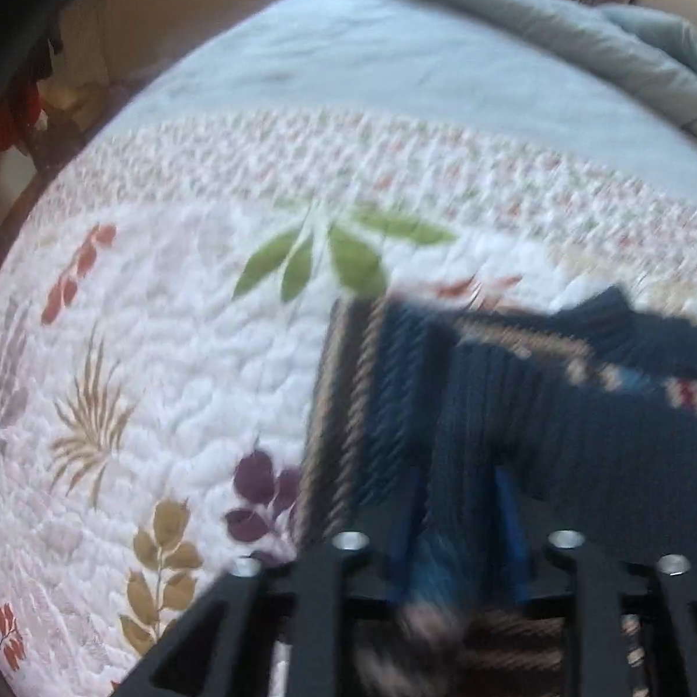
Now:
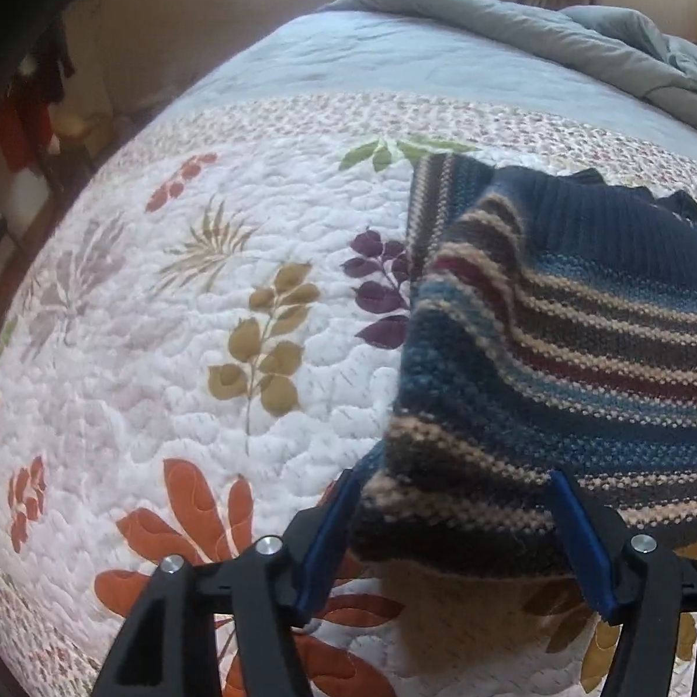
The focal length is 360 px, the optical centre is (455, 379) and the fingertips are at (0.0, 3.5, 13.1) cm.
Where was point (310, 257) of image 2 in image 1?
[186, 494]
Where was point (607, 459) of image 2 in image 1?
out of view
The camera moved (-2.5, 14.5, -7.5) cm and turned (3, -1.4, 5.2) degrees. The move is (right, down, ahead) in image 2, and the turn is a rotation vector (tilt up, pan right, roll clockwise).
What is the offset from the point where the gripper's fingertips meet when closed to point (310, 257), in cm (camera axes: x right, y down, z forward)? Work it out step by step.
In image 1: (186, 494)
Lens distortion: too large to triangulate
Estimated depth ~ 20.0 cm
Right of the camera ~ -8.9 cm
Down from the camera ~ -7.6 cm
Offset = (right, down, depth) - fingertips = (-8.9, -7.6, 20.0) - (0.0, 3.5, 13.1) = (-8.9, -11.1, 6.9) cm
Between the fingers? no
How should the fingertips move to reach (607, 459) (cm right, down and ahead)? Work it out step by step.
In image 1: out of view, so can't triangulate
Estimated depth ~ 14.3 cm
Right of the camera ~ 6.6 cm
Down from the camera ~ 3.4 cm
Offset = (right, down, depth) - fingertips = (6.6, 3.4, 14.3) - (0.0, 3.5, 13.1) = (6.6, -0.1, 1.2) cm
Between the fingers? no
